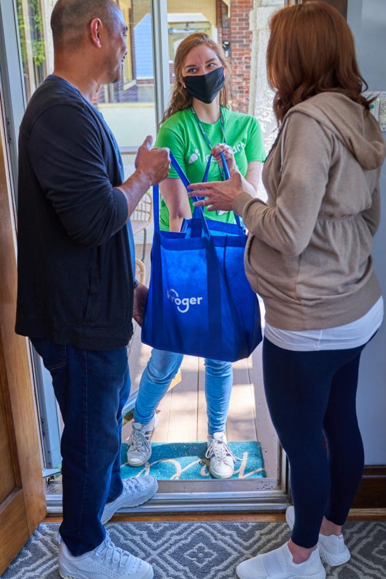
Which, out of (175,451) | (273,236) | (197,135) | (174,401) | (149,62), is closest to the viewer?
(273,236)

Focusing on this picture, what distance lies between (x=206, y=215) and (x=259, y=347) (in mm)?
1778

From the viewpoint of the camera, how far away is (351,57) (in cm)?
111

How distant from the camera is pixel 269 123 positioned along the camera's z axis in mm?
5187

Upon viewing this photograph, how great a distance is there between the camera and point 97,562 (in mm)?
1443

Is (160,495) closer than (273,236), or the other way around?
(273,236)

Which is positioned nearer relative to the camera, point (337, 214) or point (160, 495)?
point (337, 214)

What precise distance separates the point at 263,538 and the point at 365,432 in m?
0.45

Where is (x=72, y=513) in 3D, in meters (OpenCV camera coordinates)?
(-0.31, 0.57, 1.40)

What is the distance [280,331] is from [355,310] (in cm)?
17

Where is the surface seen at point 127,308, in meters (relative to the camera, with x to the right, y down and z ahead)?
(-0.16, 0.05, 1.31)

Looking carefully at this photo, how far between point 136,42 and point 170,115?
1.70 meters

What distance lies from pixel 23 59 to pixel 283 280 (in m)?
1.33

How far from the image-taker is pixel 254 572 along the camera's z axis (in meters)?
1.45

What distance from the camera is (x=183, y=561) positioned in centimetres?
156

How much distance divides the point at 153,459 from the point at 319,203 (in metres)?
1.47

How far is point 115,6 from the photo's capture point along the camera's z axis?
125 cm

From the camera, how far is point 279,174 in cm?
112

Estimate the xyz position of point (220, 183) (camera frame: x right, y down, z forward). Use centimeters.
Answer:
(6, -25, 129)

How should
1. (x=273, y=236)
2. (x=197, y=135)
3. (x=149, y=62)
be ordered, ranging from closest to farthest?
1. (x=273, y=236)
2. (x=197, y=135)
3. (x=149, y=62)

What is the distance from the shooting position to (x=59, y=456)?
209cm

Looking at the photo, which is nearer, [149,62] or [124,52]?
[124,52]

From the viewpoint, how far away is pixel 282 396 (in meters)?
1.25
